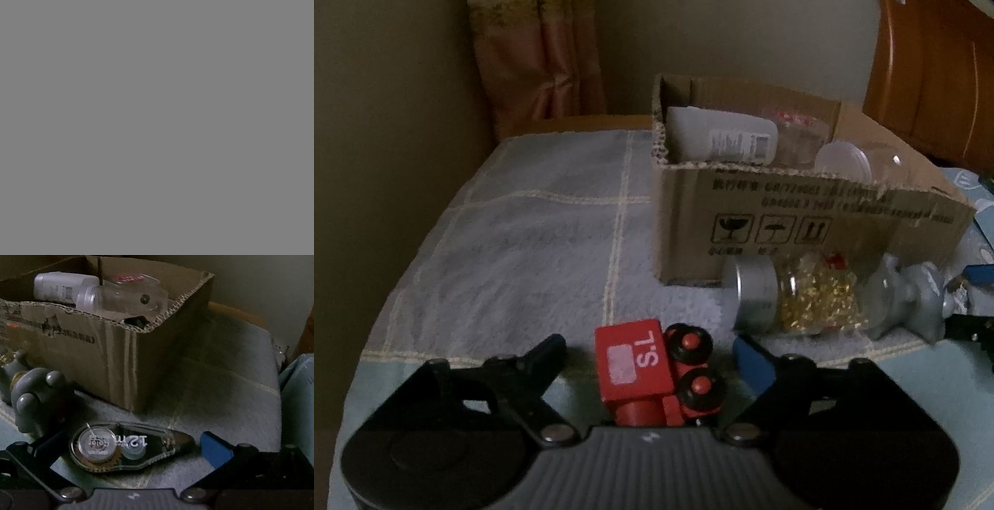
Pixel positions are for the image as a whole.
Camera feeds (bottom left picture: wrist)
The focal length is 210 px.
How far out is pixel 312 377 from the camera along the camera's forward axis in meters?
0.410

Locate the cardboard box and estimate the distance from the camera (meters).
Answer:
(84,347), 0.138 meters

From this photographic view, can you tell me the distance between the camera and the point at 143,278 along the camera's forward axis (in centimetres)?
27.8

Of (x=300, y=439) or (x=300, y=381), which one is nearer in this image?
(x=300, y=439)

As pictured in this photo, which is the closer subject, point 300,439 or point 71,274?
point 71,274

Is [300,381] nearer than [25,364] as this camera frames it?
No

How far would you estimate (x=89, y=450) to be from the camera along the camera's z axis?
13.0 cm

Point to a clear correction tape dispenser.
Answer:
[130,449]

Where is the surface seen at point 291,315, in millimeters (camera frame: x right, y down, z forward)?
(505, -245, 636)

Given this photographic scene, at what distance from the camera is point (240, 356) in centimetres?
24.8

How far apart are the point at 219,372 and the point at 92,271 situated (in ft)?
1.005

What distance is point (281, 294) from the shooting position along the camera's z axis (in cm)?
61.5

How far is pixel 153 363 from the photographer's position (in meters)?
0.150

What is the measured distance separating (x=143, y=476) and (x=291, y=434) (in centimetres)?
36.9

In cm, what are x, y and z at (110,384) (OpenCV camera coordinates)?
(-3.4, 0.1, 15.0)

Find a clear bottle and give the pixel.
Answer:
(124, 298)

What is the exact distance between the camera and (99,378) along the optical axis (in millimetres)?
150

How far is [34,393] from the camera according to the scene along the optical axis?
128mm

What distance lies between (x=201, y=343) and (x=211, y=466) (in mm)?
161

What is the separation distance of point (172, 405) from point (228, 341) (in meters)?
0.144
